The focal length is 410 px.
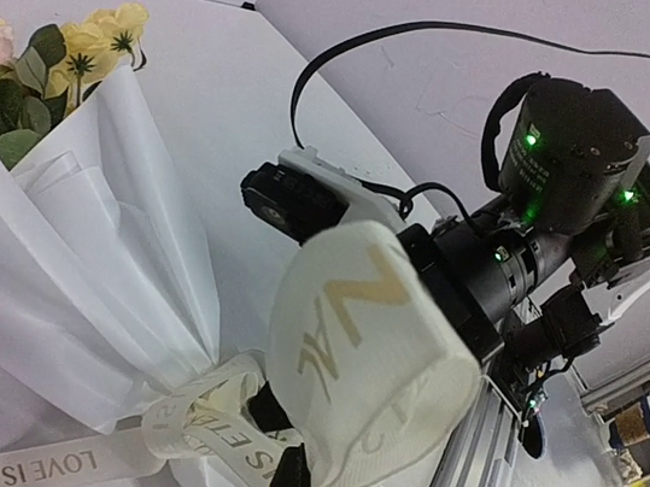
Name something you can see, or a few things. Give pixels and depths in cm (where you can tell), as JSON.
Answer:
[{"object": "gathered paper", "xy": [85, 270]}, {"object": "ribbon", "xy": [344, 332], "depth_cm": 7.2}]

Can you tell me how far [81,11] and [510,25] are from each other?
62.3 centimetres

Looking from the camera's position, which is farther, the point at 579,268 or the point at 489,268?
the point at 579,268

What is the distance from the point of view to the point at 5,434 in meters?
0.142

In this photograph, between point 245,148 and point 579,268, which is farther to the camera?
point 245,148

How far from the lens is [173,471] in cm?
18.2

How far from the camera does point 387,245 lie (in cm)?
7.3

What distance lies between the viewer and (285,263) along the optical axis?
13.98 inches

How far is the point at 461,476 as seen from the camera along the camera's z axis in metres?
0.320

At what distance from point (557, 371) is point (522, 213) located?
0.387 m

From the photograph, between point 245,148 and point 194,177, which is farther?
point 245,148

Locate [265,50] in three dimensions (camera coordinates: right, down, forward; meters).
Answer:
(-0.097, -0.323, 0.630)

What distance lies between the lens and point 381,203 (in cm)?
19.9

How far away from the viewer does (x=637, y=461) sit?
62.0 cm

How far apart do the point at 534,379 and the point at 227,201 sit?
0.470m

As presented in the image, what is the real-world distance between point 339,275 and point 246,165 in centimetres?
34.5

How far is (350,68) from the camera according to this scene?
71.6cm

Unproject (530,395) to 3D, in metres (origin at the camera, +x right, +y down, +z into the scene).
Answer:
(0.275, 0.202, 0.477)
